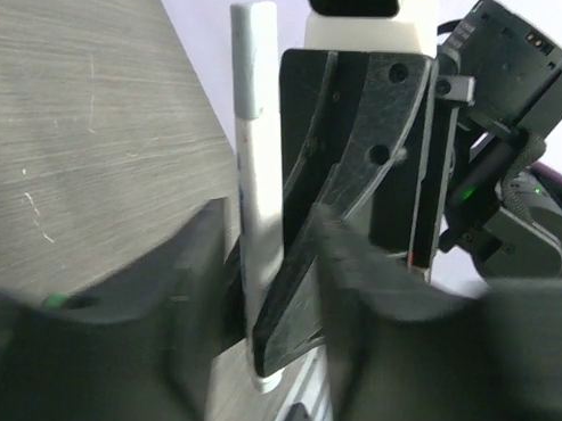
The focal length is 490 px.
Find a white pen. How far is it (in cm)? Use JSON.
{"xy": [251, 15], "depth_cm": 12.3}
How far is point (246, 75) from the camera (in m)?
0.126
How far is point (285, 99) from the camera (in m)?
0.198
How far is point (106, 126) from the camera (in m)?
0.456
